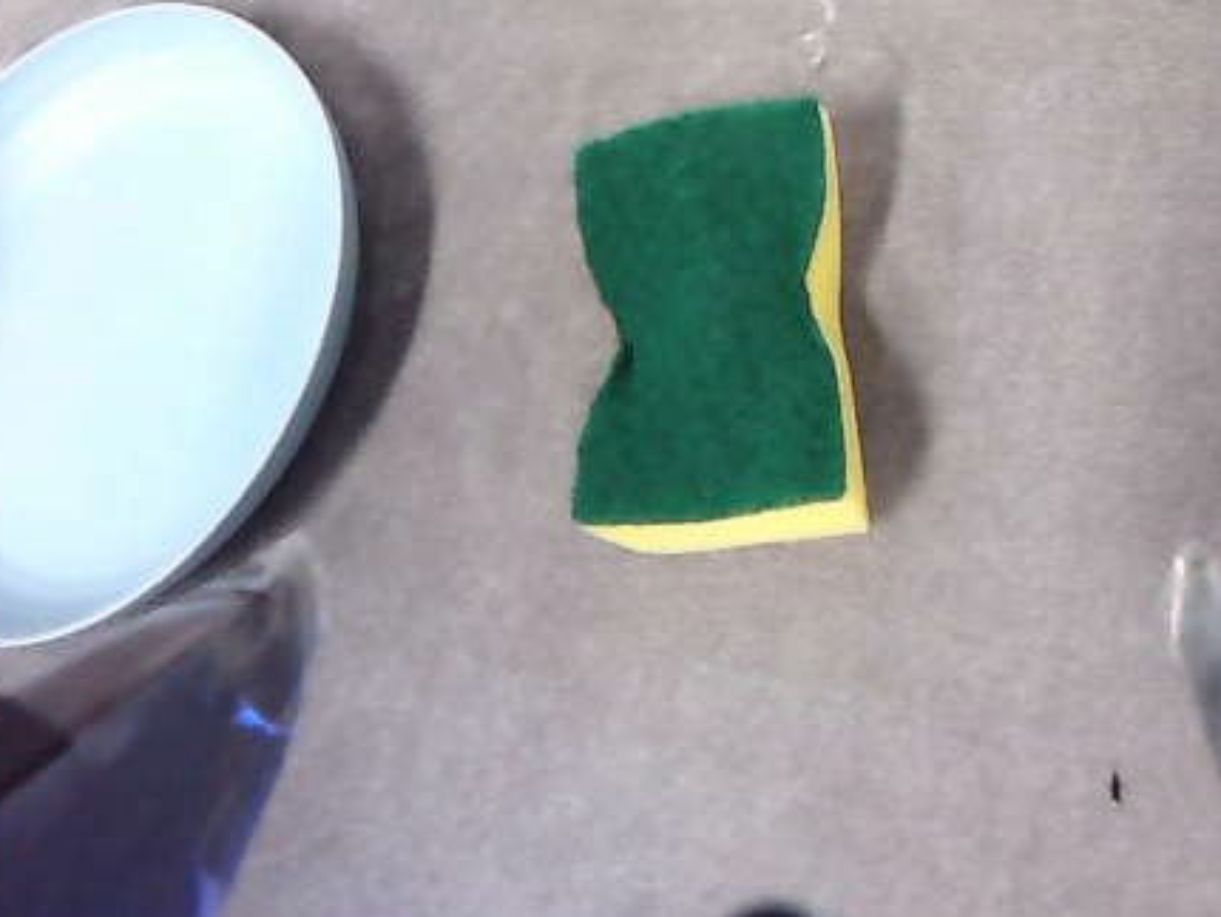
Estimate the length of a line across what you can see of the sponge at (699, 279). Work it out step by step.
True size ≈ 10.4 cm
Edge pixels: (685, 114), (724, 546)
Size in the image = sqrt((724 - 685)^2 + (546 - 114)^2) = 434 px
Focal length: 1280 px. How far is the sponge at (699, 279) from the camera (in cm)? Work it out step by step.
Depth = focal length * true size / size in the image = 1280 * 10.4 / 434 = 30.7 cm
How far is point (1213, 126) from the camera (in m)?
0.297
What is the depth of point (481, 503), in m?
0.340
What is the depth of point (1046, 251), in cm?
30.3
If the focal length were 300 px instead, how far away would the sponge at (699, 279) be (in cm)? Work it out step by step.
Depth = focal length * true size / size in the image = 300 * 10.4 / 434 = 7.2 cm
